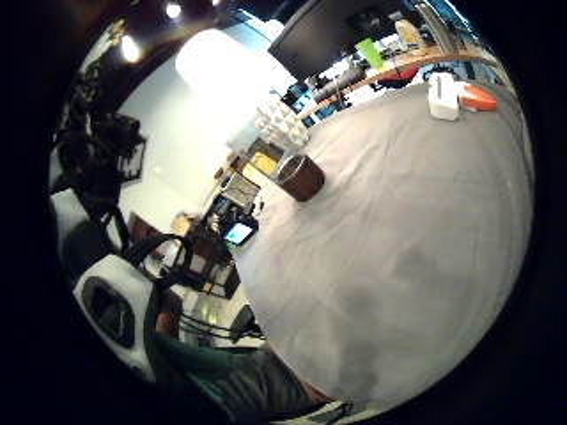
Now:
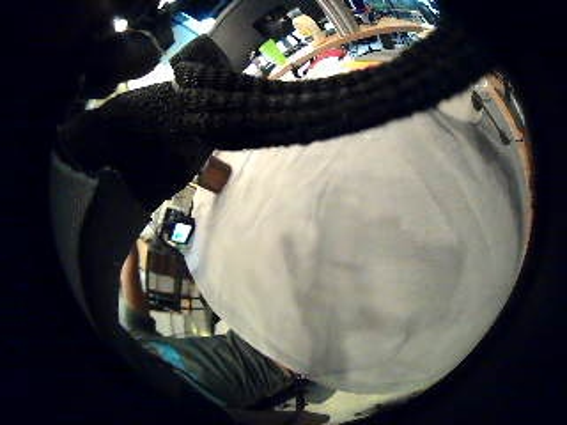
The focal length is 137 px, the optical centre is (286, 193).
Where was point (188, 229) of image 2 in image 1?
[248, 231]
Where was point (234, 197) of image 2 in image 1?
[338, 216]
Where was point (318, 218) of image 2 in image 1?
[470, 272]
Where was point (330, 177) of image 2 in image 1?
[484, 224]
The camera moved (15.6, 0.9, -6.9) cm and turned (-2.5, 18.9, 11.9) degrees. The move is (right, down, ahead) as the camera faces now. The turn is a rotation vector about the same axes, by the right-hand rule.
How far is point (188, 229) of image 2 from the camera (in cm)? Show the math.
In image 1: (248, 231)
Lens distortion: too large to triangulate
Estimated depth ≈ 48.8 cm
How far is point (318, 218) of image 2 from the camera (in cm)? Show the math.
In image 1: (470, 272)
Lens distortion: too large to triangulate
Estimated depth ≈ 18.6 cm
